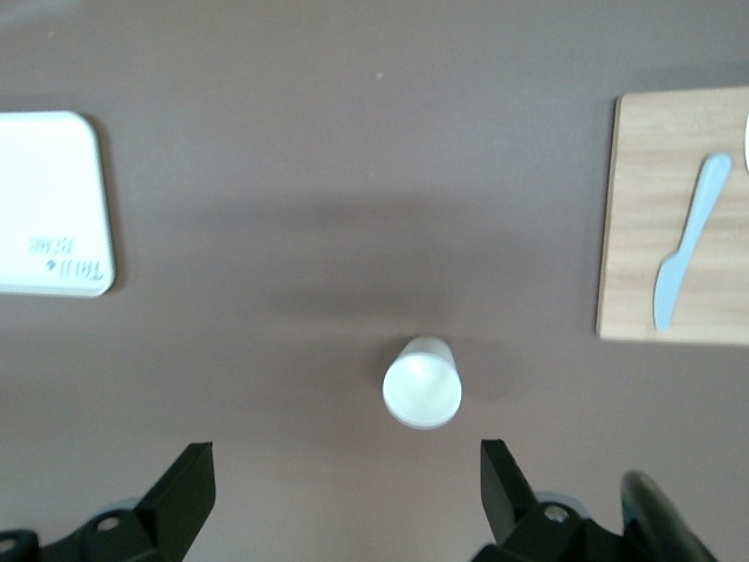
**Question:** How far must I translate sideways so my jaws align with the wooden cutting board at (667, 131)? Round it.
**Answer:** 28 cm right

**Question:** For this image, determine the depth of the wooden cutting board. Round it.
**Answer:** 41 cm

**Question:** What is the up/down distance the TCP must travel in the tool frame to align with the wooden cutting board? Round it.
**Answer:** 17 cm up

